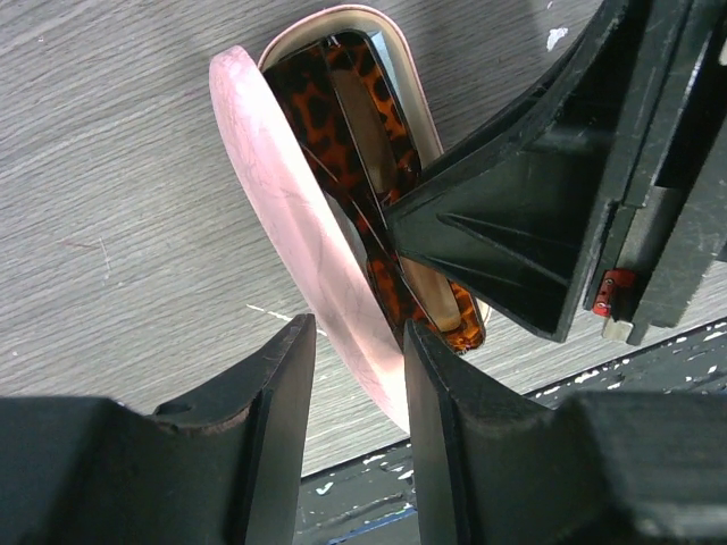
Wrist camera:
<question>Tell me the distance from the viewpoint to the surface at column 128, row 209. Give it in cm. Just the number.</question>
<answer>19.2</answer>
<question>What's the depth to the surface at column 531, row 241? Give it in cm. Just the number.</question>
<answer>13.7</answer>
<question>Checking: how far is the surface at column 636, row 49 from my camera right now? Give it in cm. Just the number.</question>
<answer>9.5</answer>
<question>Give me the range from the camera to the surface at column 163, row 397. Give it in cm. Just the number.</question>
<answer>23.8</answer>
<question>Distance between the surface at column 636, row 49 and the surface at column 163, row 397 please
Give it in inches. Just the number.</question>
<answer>9.8</answer>
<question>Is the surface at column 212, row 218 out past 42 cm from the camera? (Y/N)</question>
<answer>N</answer>
